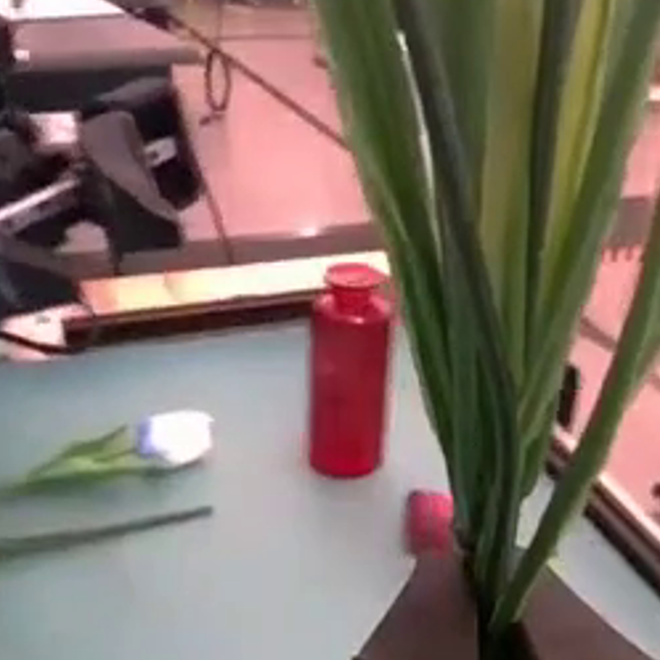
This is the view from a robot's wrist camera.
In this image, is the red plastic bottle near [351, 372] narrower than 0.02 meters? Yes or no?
No.
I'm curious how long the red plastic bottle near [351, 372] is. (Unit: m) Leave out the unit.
0.141
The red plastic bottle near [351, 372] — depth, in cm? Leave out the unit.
53.3
